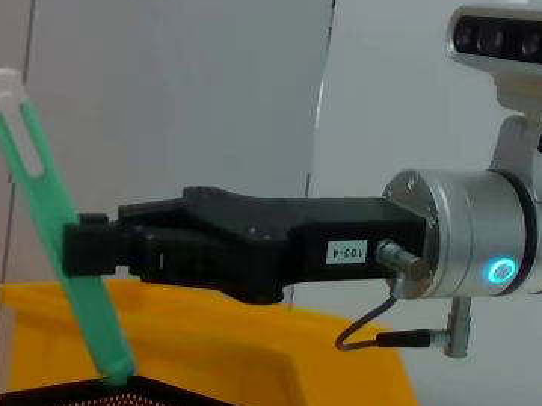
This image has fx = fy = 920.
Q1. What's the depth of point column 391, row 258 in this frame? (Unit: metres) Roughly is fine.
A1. 0.39

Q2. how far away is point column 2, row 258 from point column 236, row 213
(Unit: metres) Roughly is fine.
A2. 0.27

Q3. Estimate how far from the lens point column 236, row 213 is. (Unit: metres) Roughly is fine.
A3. 0.38

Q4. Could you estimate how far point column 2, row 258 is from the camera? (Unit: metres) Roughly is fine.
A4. 0.59

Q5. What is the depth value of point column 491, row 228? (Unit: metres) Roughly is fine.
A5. 0.40

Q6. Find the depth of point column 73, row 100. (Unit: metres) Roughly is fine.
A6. 0.63

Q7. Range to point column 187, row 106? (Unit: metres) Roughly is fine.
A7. 0.74

